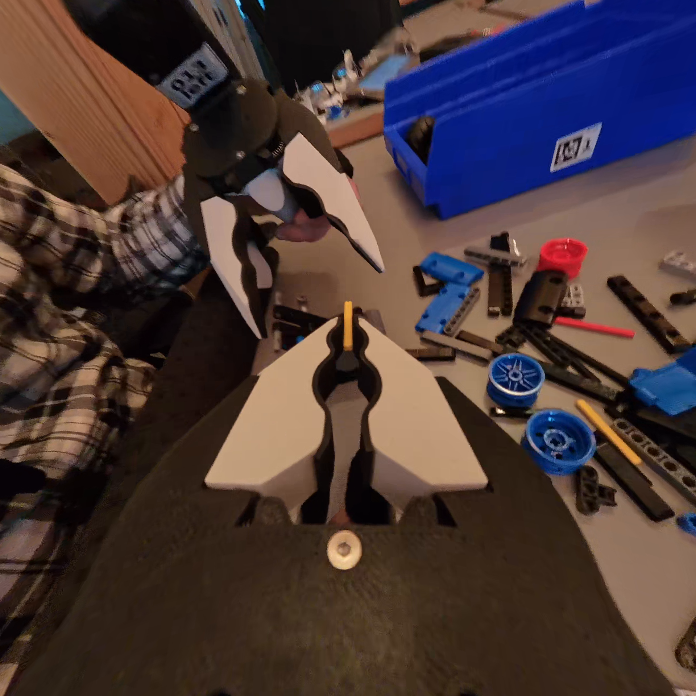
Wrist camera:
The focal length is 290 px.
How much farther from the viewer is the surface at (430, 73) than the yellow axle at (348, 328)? Around 24.7 cm.
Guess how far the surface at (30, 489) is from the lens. Around 18.5 cm.
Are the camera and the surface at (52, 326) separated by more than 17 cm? Yep.
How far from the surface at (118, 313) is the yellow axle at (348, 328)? Around 61.3 cm.
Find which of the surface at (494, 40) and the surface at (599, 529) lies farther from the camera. The surface at (494, 40).
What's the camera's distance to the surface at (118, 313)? Around 55.7 cm.
